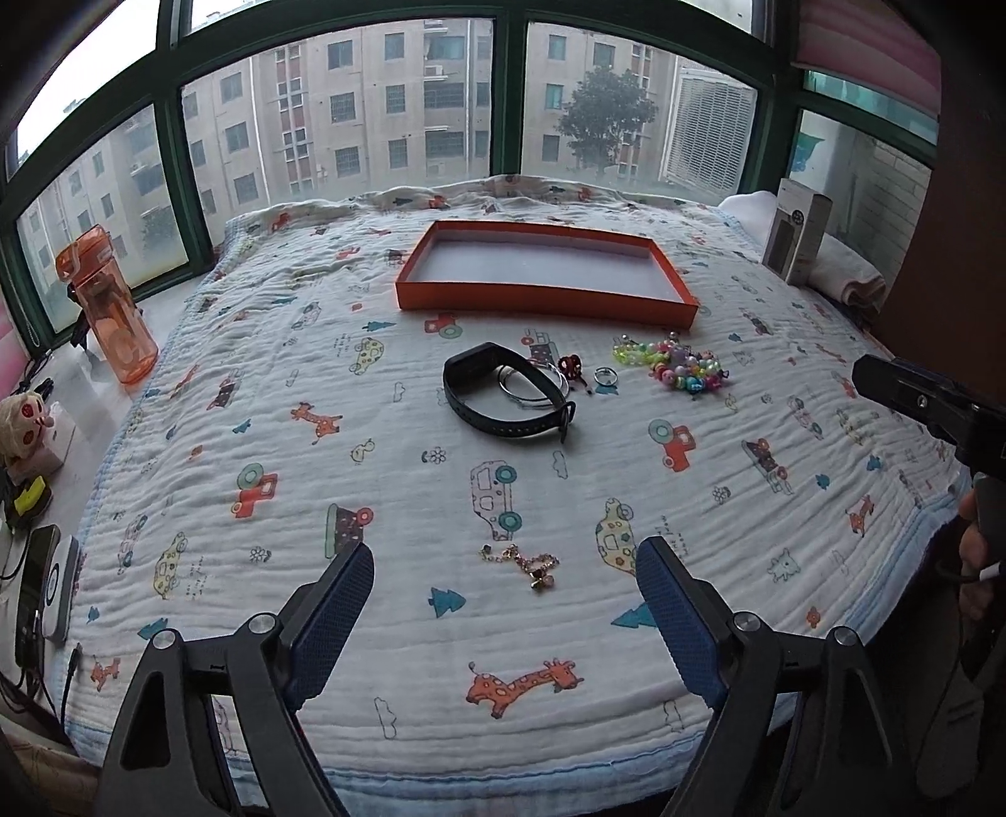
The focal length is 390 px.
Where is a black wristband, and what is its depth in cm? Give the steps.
Pixel: (480, 361)
Edges: (443, 369), (571, 420)
Size in the image = √((571 - 443)² + (420 - 369)²) = 138 px
Physical size ≈ 9.8 cm
Distance from the camera = focal length · physical size / size in the image = 390 · 9.8 / 138 = 27.7 cm
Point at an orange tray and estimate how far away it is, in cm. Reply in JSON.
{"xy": [463, 265], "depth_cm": 42.9}
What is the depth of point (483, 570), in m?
0.194
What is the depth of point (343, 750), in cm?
12.2
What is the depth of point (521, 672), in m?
0.157
